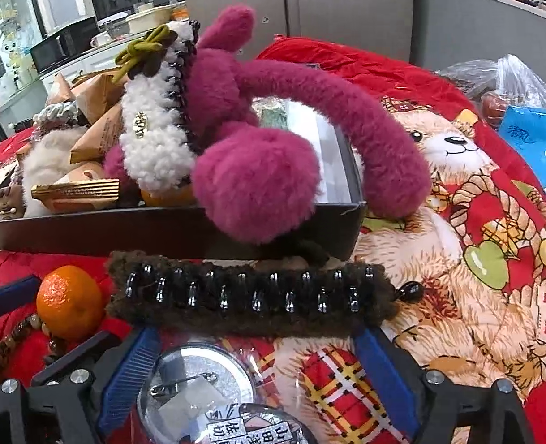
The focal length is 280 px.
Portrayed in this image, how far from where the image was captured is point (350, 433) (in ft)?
0.260

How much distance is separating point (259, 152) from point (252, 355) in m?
0.082

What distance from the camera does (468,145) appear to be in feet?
0.551

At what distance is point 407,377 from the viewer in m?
0.067

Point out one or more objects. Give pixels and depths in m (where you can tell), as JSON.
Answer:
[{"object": "black microwave", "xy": [64, 44], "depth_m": 1.121}, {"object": "grey wall", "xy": [472, 31]}]

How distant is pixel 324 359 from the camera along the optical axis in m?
0.103

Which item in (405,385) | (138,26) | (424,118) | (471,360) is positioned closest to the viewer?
(405,385)

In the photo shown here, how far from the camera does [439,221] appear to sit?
152 mm

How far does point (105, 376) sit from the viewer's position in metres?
0.062

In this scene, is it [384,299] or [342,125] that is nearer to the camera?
[384,299]

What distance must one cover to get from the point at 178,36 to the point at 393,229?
17.0 cm

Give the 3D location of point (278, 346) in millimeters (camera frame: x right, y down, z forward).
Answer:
(3, 53, 108)

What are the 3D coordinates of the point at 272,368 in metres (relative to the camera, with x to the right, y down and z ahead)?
(0.000, 0.060, 0.102)

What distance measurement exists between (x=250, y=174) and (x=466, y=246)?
13.8 cm

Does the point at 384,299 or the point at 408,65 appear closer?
the point at 384,299

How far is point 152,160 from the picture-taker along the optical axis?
3.90 inches

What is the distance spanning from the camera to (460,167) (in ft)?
0.521

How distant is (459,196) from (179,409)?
199 millimetres
